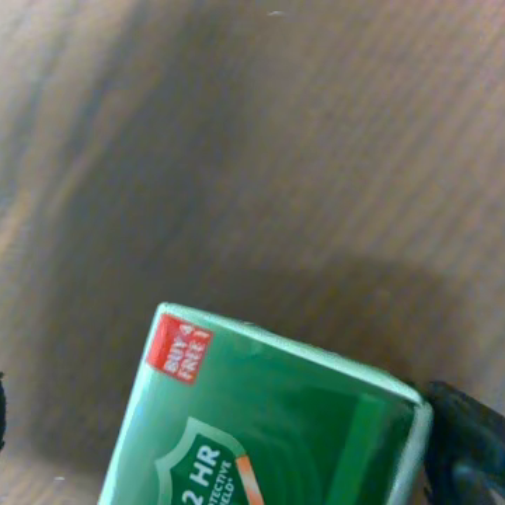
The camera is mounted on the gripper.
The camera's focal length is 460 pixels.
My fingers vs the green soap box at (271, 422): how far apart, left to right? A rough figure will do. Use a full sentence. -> Laterally, the green soap box at (271, 422) lies away from the gripper tips by 1 cm to the right.
